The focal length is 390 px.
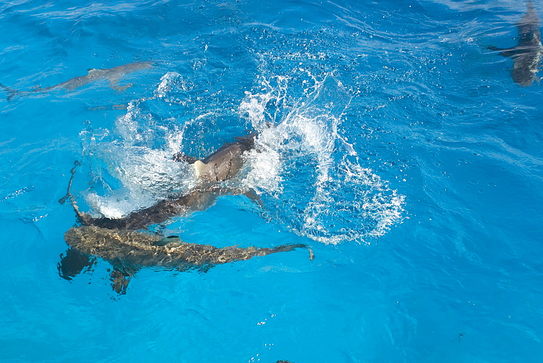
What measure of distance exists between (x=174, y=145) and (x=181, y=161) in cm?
69

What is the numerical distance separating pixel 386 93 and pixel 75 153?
7.33m

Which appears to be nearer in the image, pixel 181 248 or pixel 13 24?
pixel 181 248

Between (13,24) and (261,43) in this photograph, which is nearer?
(261,43)

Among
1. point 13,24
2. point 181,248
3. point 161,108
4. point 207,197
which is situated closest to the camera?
point 181,248

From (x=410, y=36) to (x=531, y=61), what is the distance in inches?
131

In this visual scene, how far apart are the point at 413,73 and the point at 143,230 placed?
7757mm

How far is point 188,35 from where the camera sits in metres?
12.3

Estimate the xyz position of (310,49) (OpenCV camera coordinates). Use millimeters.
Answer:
(1122, -3777, 11193)

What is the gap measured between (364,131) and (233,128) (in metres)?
2.94

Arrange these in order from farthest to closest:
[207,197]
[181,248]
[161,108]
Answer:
[161,108] > [207,197] > [181,248]

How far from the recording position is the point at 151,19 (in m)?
13.4

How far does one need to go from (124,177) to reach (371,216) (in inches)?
192

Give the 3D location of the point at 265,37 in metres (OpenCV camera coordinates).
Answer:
(-0.19, -4.32, 11.74)

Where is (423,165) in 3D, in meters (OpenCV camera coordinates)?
(3.14, -0.34, 8.02)

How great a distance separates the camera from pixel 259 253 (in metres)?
6.76

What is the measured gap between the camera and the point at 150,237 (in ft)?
20.9

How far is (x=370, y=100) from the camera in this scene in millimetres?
9369

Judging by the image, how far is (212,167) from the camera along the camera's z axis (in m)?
7.54

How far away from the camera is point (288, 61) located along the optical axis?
10610mm

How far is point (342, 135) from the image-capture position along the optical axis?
336 inches

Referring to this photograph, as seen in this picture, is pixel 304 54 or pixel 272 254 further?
pixel 304 54

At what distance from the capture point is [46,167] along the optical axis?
817 centimetres
